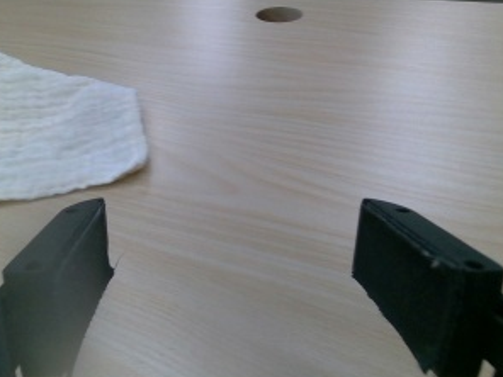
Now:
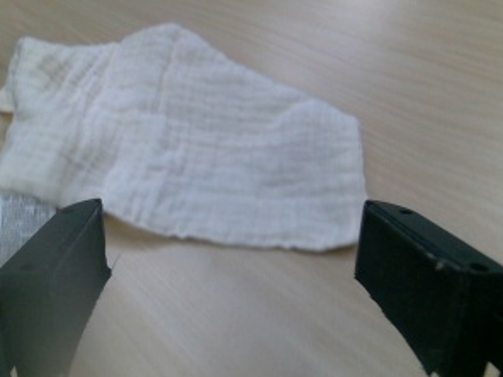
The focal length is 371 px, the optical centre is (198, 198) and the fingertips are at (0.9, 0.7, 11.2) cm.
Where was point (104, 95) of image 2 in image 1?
out of view
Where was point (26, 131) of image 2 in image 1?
out of view
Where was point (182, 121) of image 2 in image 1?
out of view
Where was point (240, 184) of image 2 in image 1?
[42, 153]
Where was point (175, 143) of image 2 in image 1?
out of view
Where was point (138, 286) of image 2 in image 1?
out of view
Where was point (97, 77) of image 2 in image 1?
out of view
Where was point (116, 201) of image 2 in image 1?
out of view
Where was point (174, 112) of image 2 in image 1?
out of view
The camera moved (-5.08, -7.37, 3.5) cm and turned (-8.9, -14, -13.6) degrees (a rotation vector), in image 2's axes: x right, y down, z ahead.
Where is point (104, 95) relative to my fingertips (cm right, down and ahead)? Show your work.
Match in image 1: out of view, so can't triangulate
Estimated depth ≈ 23.2 cm
Right of the camera = (x - centre x) * depth / focal length = (104 - 198) * 23.2 / 371 = -5.9 cm
Down from the camera = (y - centre y) * depth / focal length = (95 - 198) * 23.2 / 371 = -6.4 cm
From the fingertips = (right, down, depth) - fingertips = (-5.9, -6.4, 23.2) - (0.9, 0.7, 11.2) = (-6.8, -7.1, 12.0) cm
Between the fingers? no
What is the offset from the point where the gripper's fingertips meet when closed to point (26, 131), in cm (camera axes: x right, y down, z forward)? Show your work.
Match in image 1: out of view, so can't triangulate
Estimated depth ≈ 21.4 cm
Right of the camera = (x - centre x) * depth / focal length = (26 - 198) * 21.4 / 371 = -9.9 cm
Down from the camera = (y - centre y) * depth / focal length = (131 - 198) * 21.4 / 371 = -3.9 cm
From the fingertips = (right, down, depth) - fingertips = (-9.9, -3.9, 21.4) - (0.9, 0.7, 11.2) = (-10.8, -4.6, 10.2) cm
Between the fingers? no
